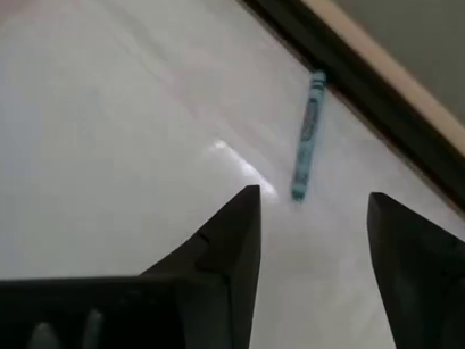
Where would you grab the single teal-blue crayon, its left or right side, to pull it out toward the nearest side edge of the image?
1) left 2) right
Answer: 2
If the single teal-blue crayon were pushed directly toward the centre of the photo, which way would it move in the image, left or right?
1) right 2) left
Answer: 2
